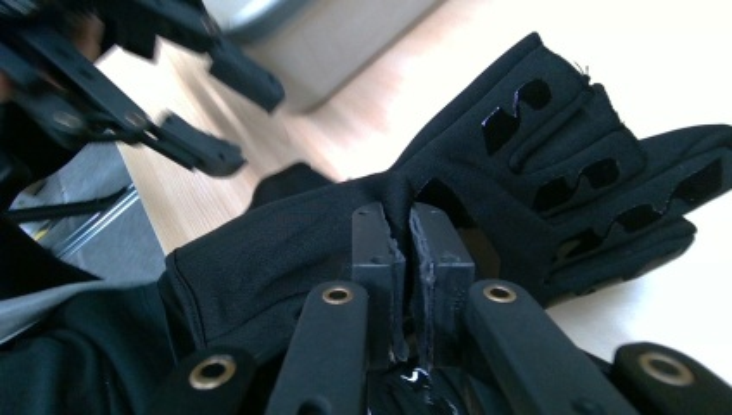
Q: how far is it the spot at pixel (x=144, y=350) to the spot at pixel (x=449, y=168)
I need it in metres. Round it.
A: 0.28 m
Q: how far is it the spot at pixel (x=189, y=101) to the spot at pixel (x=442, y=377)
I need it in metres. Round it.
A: 0.32 m
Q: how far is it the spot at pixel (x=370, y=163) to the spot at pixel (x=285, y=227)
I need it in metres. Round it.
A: 0.14 m
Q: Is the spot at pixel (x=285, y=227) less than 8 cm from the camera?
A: nope
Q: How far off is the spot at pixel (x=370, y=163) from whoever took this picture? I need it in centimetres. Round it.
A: 26 cm
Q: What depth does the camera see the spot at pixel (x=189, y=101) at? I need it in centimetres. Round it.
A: 35 cm
